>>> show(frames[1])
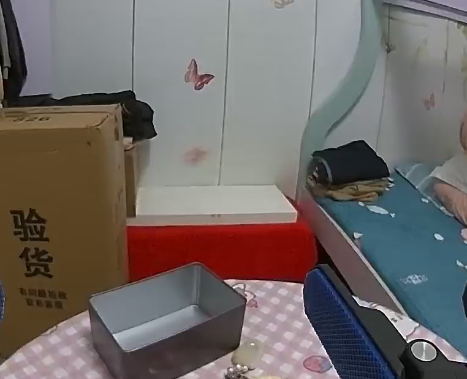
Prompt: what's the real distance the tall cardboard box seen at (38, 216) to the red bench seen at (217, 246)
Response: 2.4 ft

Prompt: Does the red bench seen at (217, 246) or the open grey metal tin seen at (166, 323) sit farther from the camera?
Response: the red bench

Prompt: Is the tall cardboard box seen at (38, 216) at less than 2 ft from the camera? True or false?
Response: false

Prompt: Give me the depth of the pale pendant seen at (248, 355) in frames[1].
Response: 1.3 ft

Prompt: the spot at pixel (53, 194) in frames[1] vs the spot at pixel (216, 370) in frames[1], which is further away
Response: the spot at pixel (53, 194) in frames[1]

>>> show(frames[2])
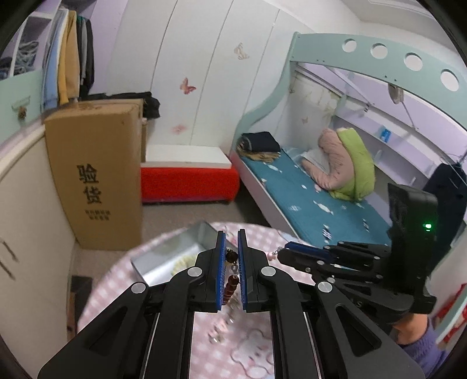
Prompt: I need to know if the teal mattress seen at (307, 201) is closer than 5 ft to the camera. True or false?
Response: true

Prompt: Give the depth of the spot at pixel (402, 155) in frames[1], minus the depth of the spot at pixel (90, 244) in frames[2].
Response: 3.4 ft

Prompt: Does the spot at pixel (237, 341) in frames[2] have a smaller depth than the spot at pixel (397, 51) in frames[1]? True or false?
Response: true

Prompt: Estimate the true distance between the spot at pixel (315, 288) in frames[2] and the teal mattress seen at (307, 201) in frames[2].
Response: 3.9 ft

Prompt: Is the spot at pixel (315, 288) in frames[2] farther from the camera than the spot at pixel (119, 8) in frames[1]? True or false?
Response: false

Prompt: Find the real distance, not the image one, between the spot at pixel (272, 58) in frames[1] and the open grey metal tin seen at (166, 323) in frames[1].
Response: 4.6 ft

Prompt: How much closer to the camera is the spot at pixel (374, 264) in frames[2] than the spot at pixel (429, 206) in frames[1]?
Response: 4.6 ft

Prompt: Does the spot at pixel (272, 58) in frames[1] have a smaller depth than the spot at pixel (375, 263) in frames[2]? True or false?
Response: false

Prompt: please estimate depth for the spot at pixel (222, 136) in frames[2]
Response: 5.1 ft

